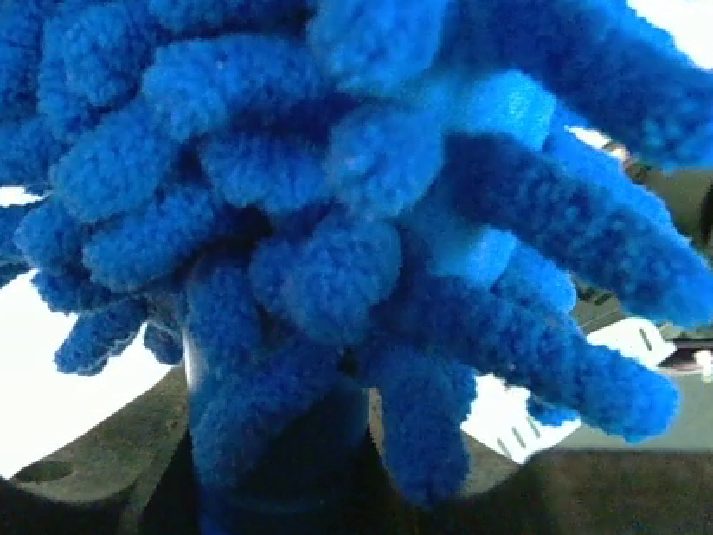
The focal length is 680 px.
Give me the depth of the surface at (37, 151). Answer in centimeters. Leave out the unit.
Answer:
7.0
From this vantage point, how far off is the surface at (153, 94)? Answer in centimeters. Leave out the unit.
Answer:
6.0
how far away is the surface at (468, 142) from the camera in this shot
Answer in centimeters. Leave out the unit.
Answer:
6.5
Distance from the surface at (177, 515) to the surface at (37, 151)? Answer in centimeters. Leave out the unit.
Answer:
4.6
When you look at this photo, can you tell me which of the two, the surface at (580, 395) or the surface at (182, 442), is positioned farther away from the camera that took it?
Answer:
surface at (182, 442)
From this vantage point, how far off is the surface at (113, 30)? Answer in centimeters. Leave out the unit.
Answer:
6.1
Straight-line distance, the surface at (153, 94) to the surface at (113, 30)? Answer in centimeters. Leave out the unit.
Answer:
0.8
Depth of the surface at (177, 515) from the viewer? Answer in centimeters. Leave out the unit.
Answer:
8.0
